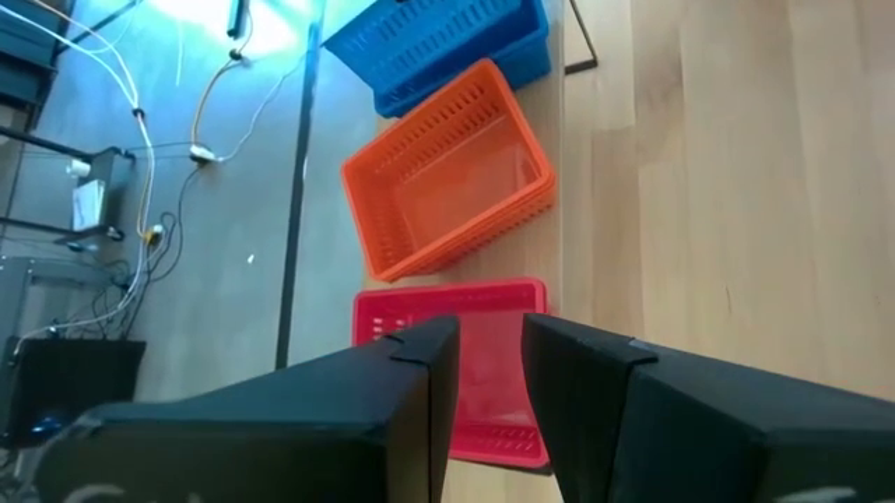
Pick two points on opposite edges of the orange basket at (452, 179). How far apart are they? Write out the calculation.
True size ≈ 15.5 cm
Edge pixels: (356, 224), (528, 126)
Apparent size = sqrt((528 - 356)^2 + (224 - 126)^2) = 198 px
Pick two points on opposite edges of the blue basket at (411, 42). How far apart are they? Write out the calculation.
True size ≈ 16.2 cm
Edge pixels: (351, 67), (546, 21)
Apparent size = sqrt((546 - 351)^2 + (67 - 21)^2) = 200 px
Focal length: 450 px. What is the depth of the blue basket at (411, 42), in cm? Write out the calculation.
Depth = focal length * true size / apparent size = 450 * 16.2 / 200 = 36.5 cm
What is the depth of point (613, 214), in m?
0.481
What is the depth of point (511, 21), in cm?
34.8
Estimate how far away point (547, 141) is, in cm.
36.8
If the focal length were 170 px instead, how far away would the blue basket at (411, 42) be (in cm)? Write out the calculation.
Depth = focal length * true size / apparent size = 170 * 16.2 / 200 = 13.8 cm
